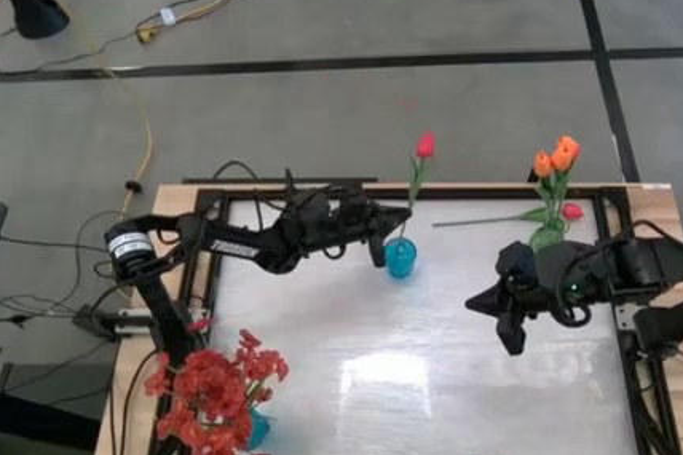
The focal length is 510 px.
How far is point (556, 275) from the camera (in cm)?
60.5
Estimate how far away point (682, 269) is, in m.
0.627
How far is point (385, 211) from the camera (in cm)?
94.4
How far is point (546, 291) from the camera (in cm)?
68.0
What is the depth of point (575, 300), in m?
0.670
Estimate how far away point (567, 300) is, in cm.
67.5
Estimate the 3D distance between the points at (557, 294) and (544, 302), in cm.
2.2
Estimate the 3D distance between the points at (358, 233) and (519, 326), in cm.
36.6
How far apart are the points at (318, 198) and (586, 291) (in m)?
0.449
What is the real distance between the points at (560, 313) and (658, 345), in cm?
31.9
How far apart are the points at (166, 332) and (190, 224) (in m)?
0.258
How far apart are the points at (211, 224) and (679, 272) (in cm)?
65.0
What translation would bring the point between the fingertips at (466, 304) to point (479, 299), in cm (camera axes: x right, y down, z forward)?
1.8, -0.8, -1.0
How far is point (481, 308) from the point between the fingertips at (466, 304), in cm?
3.2
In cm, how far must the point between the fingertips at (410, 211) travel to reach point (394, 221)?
3.8
